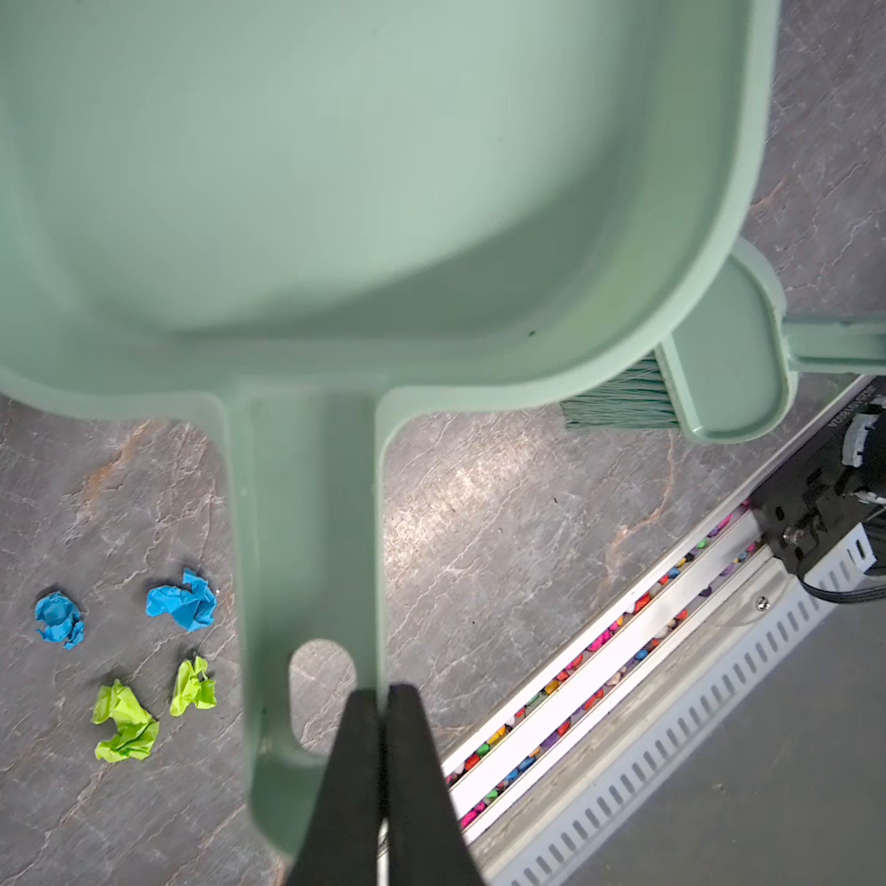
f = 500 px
The pale mint-green plastic dustpan located at column 292, row 223: left or right of the hand? Left.
Robot, how far forward along the tool axis is the pale mint-green plastic dustpan located at column 292, row 223 from your fingertips in m? 0.044 m.
How much up or down, in end-effector terms, separates the jaws' aim from the pale mint-green plastic dustpan located at column 292, row 223 in m? Up: 0.079 m.
